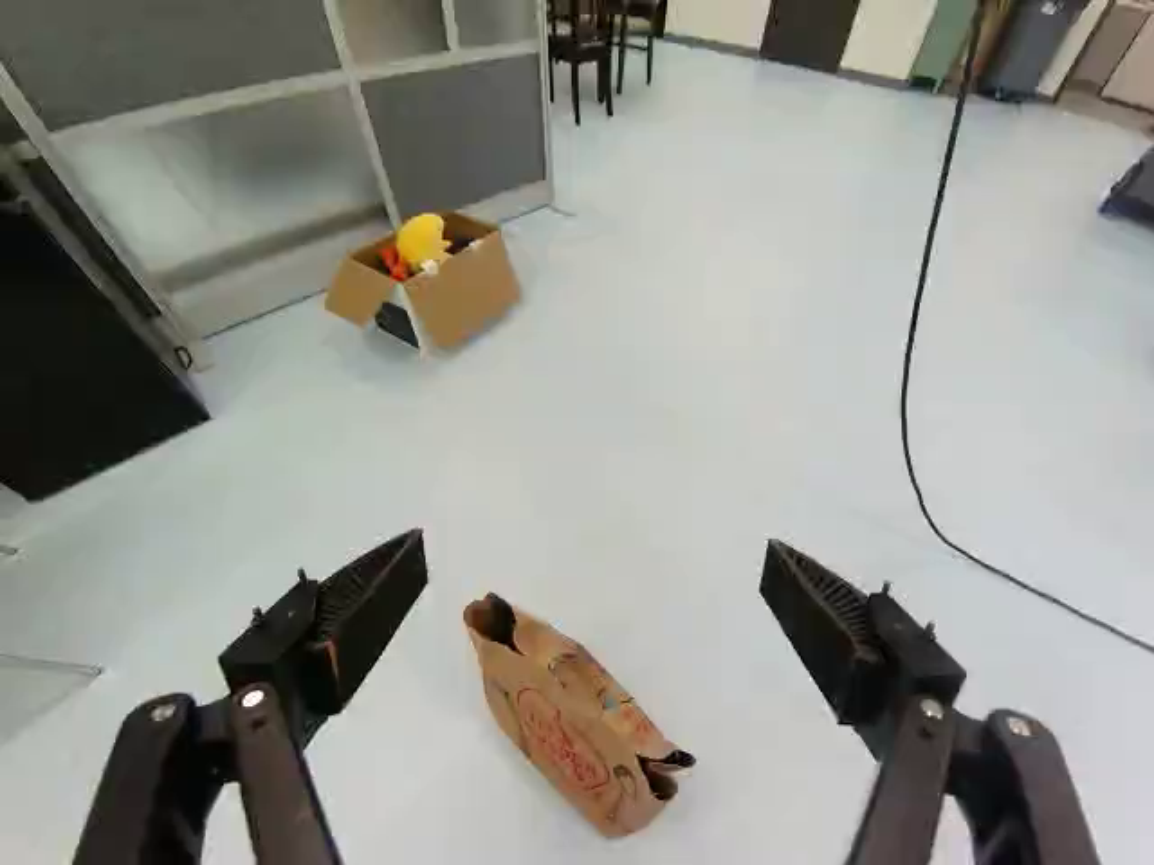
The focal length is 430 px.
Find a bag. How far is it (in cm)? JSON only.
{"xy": [563, 710], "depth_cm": 60.6}
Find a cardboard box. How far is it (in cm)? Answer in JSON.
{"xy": [430, 310], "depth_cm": 150.4}
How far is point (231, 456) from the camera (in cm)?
132.4
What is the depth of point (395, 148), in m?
1.754
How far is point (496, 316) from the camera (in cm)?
180.9
